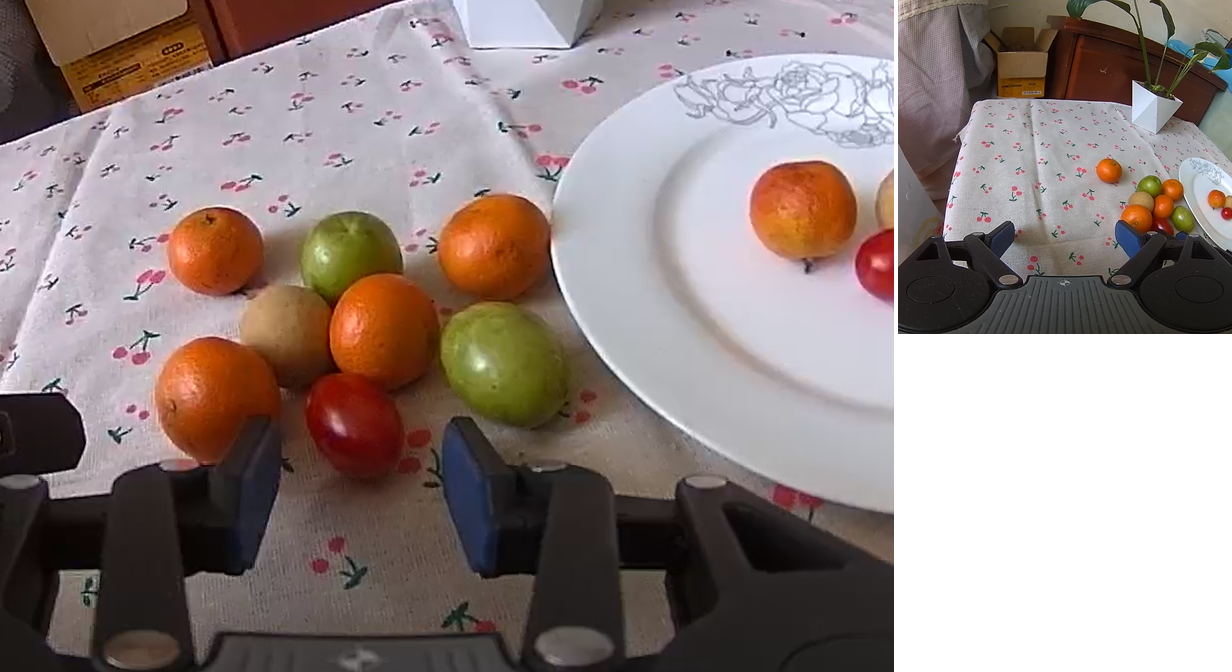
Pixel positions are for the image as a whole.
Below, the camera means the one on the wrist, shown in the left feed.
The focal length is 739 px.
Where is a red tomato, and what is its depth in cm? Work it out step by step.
Position in the image: (355, 424)
Opposite edges: (331, 376), (382, 478)
Size in the image = sqrt((382 - 331)**2 + (478 - 376)**2) = 114 px
True size ~ 2.7 cm
Depth = focal length * true size / size in the image = 739 * 2.7 / 114 = 17.5 cm
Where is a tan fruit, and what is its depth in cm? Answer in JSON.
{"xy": [289, 334], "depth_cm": 18.8}
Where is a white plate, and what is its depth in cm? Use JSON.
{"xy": [812, 386], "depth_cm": 14.6}
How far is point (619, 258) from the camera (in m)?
0.190
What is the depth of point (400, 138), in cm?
29.6
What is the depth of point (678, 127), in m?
0.233
